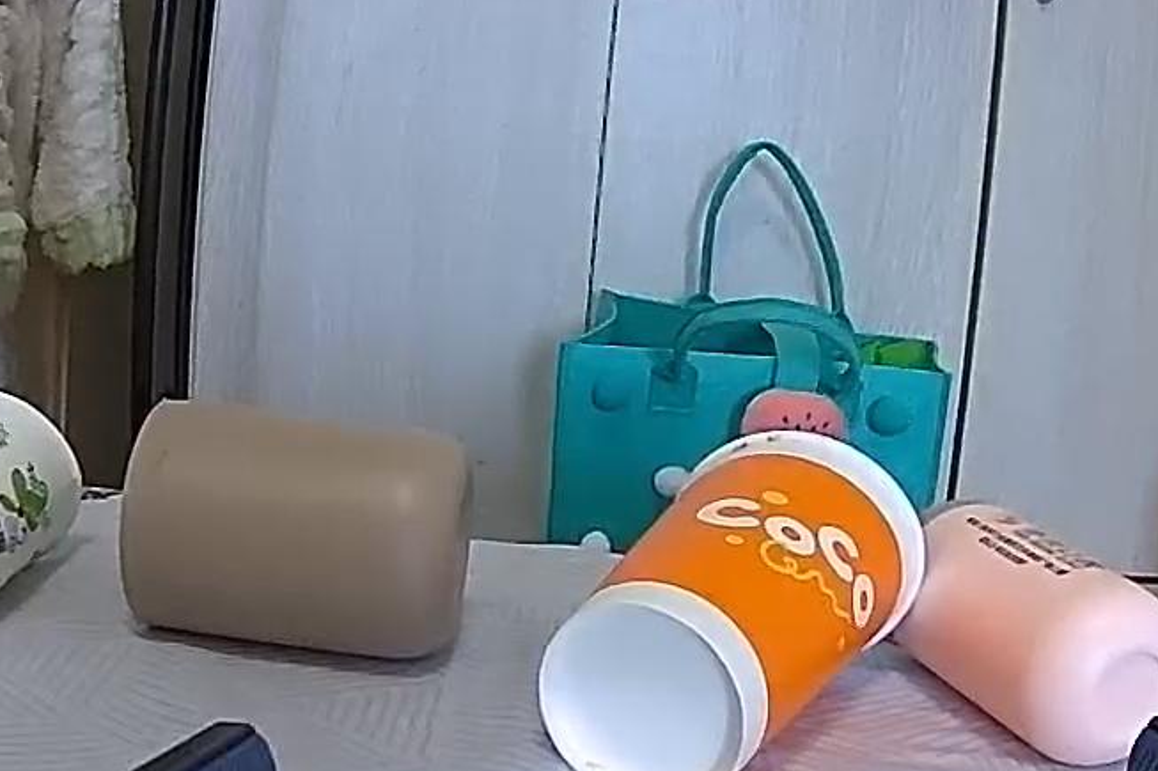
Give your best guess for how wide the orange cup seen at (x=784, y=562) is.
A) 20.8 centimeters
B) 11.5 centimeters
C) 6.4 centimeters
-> C
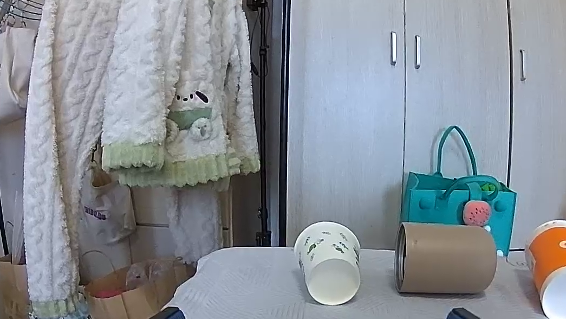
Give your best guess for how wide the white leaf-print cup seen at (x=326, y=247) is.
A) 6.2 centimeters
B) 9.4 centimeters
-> A
